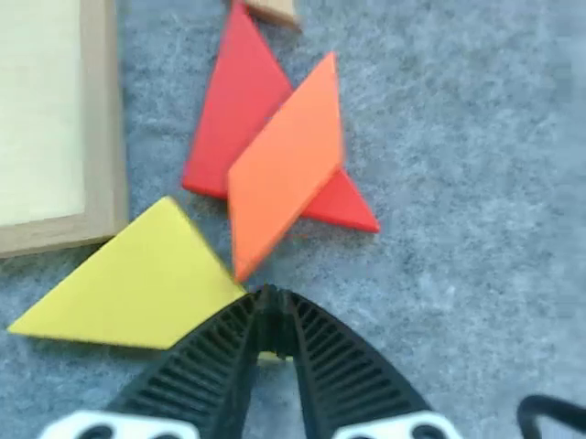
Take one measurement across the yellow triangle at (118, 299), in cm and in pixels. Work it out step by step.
True size ~ 3.8 cm
Edge pixels: (86, 260), (157, 348)
Size in the image = sqrt((157 - 86)**2 + (348 - 260)**2) = 113 px
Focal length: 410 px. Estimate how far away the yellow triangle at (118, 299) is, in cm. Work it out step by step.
Distance from the camera = focal length * true size / size in the image = 410 * 3.8 / 113 = 13.8 cm
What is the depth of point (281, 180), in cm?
12.7
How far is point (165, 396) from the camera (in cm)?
8.1
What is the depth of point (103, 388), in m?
0.139
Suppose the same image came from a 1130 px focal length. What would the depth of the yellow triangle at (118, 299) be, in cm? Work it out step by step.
Distance from the camera = focal length * true size / size in the image = 1130 * 3.8 / 113 = 38.0 cm
